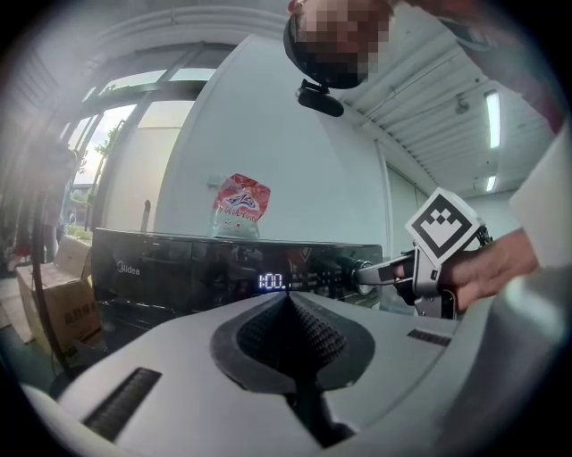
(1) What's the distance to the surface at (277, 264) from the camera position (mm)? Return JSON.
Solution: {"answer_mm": 190}
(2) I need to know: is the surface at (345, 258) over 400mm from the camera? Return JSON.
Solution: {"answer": false}
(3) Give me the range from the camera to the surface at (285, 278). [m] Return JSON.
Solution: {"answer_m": 0.19}
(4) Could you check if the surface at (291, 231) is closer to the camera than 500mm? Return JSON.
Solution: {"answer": false}
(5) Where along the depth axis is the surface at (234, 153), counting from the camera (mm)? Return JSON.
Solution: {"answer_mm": 1000}
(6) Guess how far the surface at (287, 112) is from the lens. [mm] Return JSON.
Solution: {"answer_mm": 1219}
